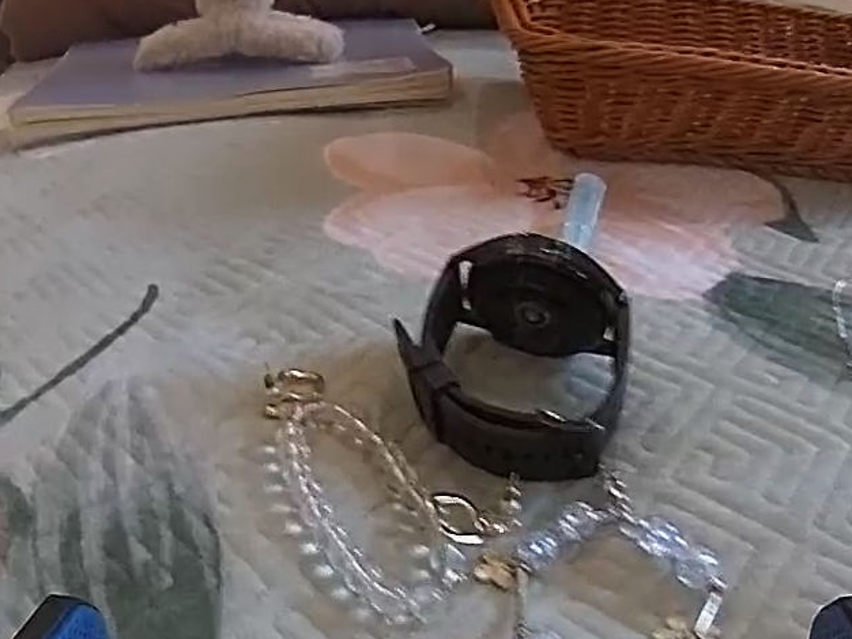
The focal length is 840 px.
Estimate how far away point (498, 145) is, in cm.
41.9
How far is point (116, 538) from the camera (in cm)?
19.3
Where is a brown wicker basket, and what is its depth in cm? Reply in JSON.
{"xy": [630, 70], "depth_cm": 34.7}
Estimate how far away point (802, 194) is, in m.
0.382
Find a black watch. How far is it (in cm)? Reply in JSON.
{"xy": [532, 292], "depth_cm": 24.2}
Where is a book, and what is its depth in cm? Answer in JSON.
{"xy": [93, 94], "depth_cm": 44.8}
